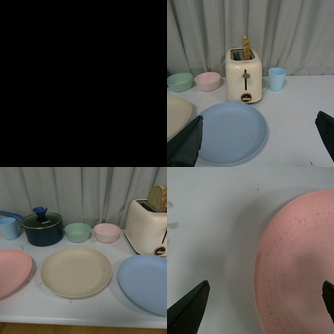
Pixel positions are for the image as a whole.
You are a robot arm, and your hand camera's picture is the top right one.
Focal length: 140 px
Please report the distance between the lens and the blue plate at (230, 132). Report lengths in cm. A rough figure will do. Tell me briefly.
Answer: Estimated at 41 centimetres.
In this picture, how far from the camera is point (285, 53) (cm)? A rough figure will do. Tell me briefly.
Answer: The camera is 66 centimetres from point (285, 53).
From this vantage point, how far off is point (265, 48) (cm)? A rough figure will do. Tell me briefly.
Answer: Point (265, 48) sits about 66 centimetres away.
